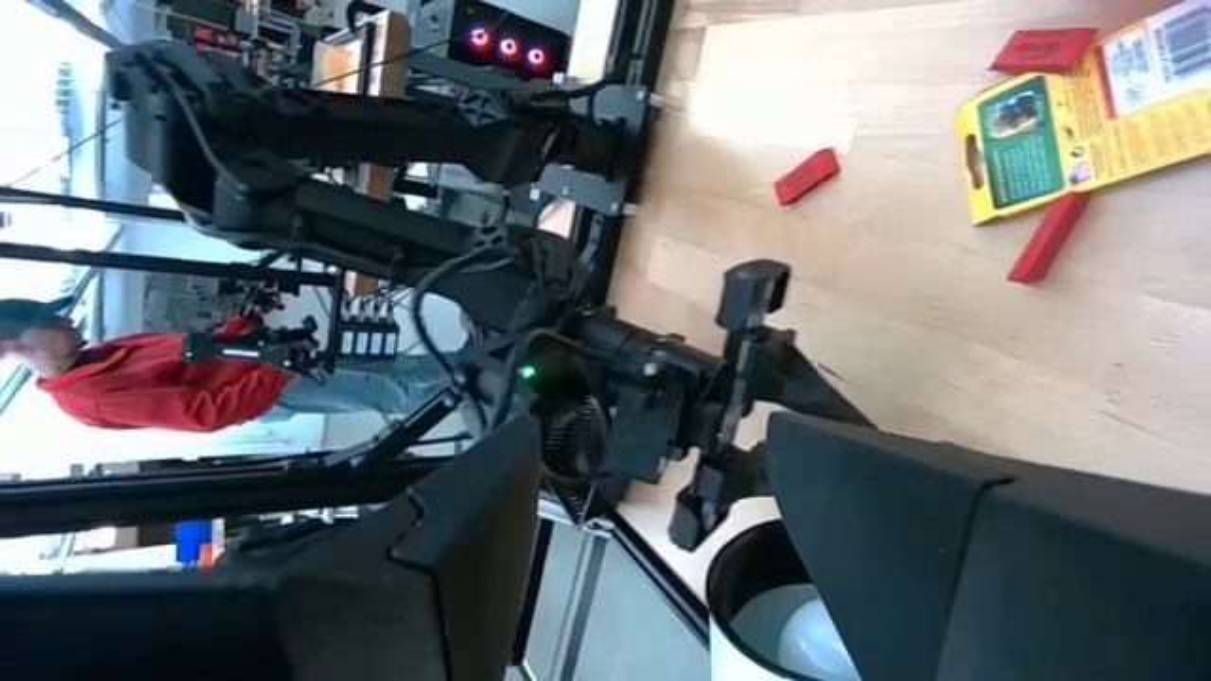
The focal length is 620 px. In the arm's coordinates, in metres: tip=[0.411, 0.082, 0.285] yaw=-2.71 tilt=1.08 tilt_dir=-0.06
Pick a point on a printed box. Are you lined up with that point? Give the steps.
Printed box: pixel (1070, 122)
Where the gripper would land if it went straight down: right of the image
Error right in the image ≈ -0.042 m
Error up in the image ≈ 0.140 m
Image right, in the arm's axes = (cos(yaw), sin(yaw)) = (cos(-2.71), sin(-2.71)) = (-0.908, -0.418)
Image up, in the arm's axes = (-sin(yaw), cos(yaw)) = (0.418, -0.908)
Move = error right × image right + error up × image up = -0.042 × (-0.908, -0.418) + 0.140 × (0.418, -0.908) = (0.097, -0.110) m
Goal = tip + move = (0.411, 0.082) + (0.097, -0.110) = (0.508, -0.028) m
Distance to move = √(0.097² + (-0.110)²) = 0.147 m
Lined up (within 0.02 m)? 0.147 ≥ 0.02, so no
